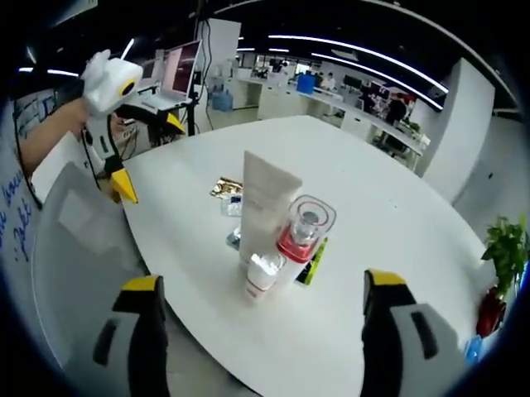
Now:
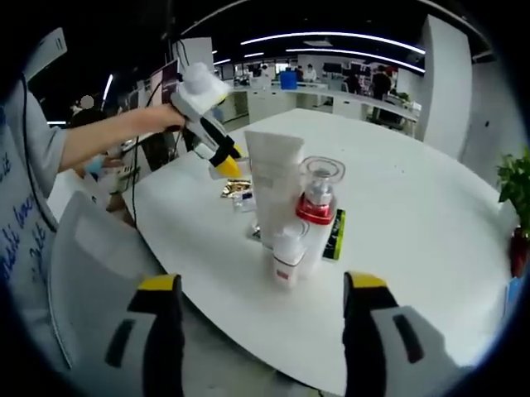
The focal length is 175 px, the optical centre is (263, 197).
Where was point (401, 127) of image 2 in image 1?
[404, 156]
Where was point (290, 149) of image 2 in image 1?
[285, 186]
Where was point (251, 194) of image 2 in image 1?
[240, 200]
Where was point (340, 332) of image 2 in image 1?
[295, 353]
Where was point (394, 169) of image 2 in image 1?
[387, 202]
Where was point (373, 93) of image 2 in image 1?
[385, 116]
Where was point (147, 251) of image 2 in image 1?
[128, 234]
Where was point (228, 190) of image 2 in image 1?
[218, 189]
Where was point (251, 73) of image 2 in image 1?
[271, 67]
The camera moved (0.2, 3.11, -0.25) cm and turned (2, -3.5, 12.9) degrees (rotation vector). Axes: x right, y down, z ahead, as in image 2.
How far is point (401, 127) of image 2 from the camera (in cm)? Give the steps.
Match in image 1: (404, 156)
Lens distortion: too large to triangulate
Depth ≈ 194.4 cm
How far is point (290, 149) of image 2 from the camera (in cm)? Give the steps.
Match in image 1: (285, 186)
Lens distortion: small
With the camera's turn undone = (285, 186) rotated by (-2, 3.5, -12.9) degrees = (293, 186)
Disparity in y = 186 - 149 = 37 px
Pixels from centre = 186 - 197 = -11 px
Depth = (focal length · move down - pixels from centre · move ahead) / disparity = (175 · 3.11 - (-11) · (-0.25)) / 37 = (544.25 - 2.75) / 37 = 541.5 / 37 = 14.6 cm
